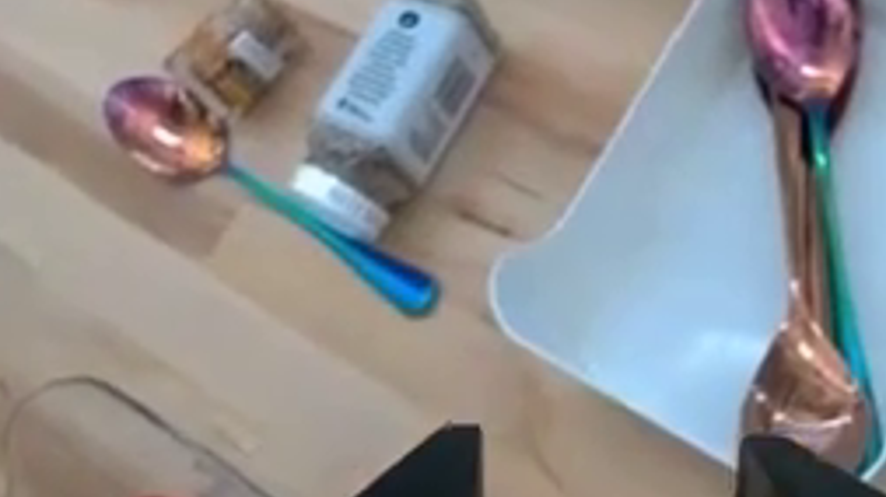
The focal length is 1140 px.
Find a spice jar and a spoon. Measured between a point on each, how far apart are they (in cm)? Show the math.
Spice jar: pixel (386, 78), depth ≈ 47.1 cm
Spoon: pixel (386, 278), depth ≈ 48.4 cm
Gap in the image plane ≈ 8.2 cm
Depth gap = 48.4 - 47.1 = 1.3 cm
Total distance = √(gap in the image plane² + depth gap²) = √(8.2² + 1.3²) = 8.3 cm
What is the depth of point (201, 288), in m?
0.519
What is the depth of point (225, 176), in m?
0.536
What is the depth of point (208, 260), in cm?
52.4
